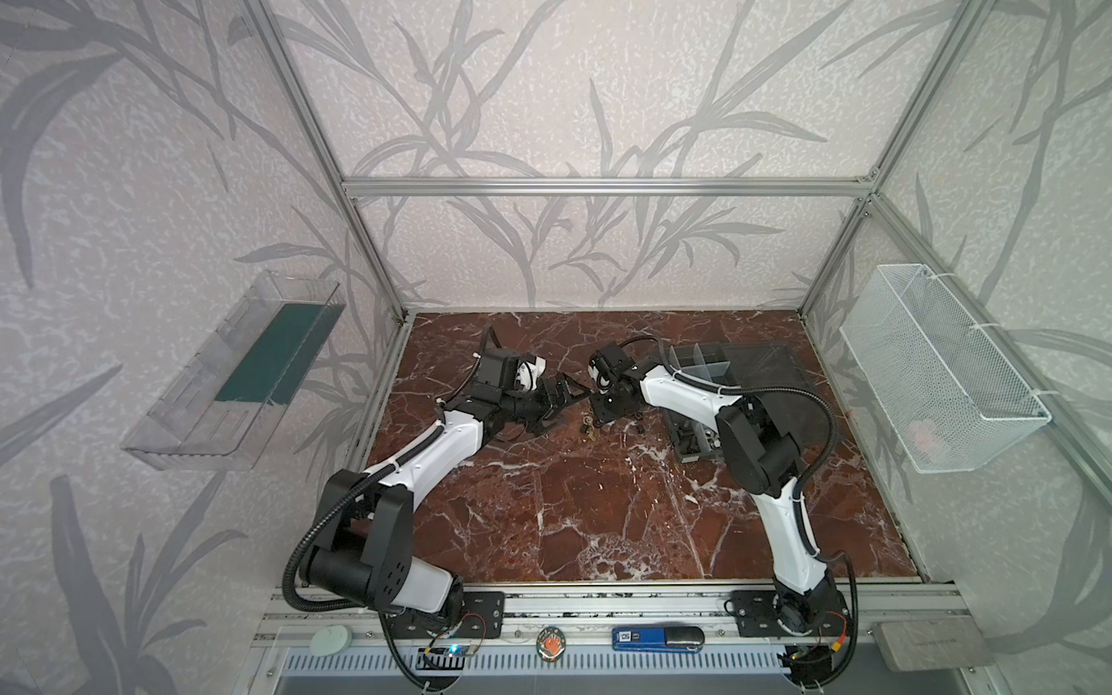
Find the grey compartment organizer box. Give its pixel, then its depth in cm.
(705, 361), 105.5 cm
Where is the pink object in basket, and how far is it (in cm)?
(923, 434), 76.6 cm
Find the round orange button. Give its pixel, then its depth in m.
(551, 641), 0.719 m
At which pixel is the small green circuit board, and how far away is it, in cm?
(450, 650), 72.0 cm
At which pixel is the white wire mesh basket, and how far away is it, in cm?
(968, 402), 61.8 cm
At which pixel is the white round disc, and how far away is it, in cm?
(333, 640), 71.2 cm
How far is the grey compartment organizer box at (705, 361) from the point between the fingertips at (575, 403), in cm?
38.3
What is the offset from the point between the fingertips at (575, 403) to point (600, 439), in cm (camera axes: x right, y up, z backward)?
5.5, -10.0, -13.3
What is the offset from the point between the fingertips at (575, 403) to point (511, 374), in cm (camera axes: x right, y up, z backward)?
-10.6, 6.7, 13.3
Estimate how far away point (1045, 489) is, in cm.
63.5
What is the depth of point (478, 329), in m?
1.201
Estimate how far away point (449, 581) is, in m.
0.650
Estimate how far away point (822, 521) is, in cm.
86.2
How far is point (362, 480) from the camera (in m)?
0.449
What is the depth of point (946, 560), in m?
0.805
